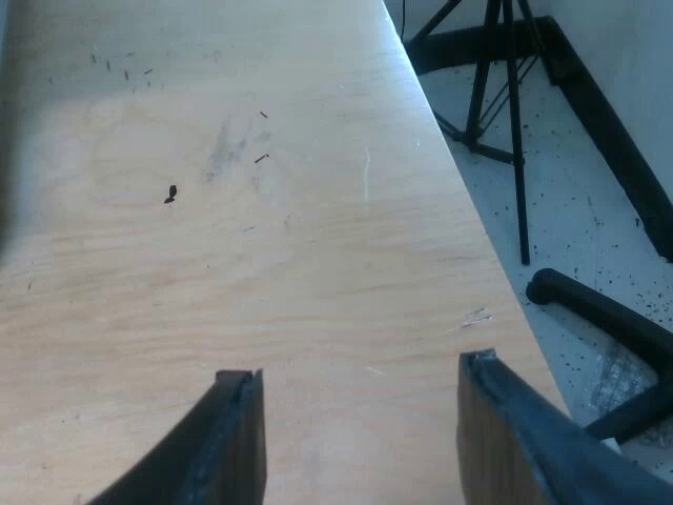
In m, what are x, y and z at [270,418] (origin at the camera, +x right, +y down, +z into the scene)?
(-0.034, 0.070, 0.291)

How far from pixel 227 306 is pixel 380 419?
0.316 ft

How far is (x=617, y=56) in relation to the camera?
50.98 inches

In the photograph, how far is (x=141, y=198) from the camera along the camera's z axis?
14.45 inches

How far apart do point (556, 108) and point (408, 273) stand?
1321mm

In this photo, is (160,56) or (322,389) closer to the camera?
(322,389)

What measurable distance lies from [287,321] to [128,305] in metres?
0.081

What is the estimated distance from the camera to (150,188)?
37.1cm

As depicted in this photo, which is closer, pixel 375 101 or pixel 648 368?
pixel 375 101

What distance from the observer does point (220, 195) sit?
36.8 centimetres

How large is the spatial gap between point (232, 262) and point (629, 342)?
3.295ft

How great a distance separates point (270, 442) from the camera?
0.935 ft

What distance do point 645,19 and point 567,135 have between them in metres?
0.324

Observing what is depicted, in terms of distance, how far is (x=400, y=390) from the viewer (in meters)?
0.297

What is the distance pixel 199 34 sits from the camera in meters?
0.451

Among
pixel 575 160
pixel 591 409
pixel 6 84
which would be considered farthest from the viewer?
pixel 575 160

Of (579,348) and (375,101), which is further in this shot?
(579,348)

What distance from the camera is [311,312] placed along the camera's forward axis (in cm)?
32.2

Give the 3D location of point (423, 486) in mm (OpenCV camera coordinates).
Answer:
(33, 94, 272)

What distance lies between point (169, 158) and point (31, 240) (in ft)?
0.293

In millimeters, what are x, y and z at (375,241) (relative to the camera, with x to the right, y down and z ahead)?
(16, -12, 347)

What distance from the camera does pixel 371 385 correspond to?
299mm

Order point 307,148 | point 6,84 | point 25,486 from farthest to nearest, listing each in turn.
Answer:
point 6,84
point 307,148
point 25,486
